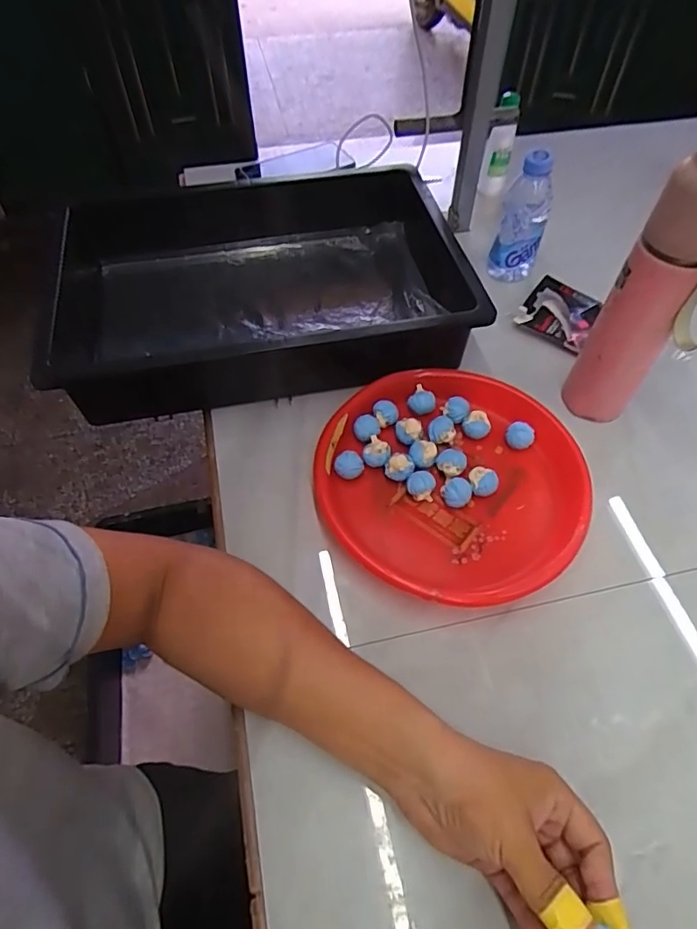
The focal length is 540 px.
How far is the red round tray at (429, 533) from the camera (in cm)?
52.2
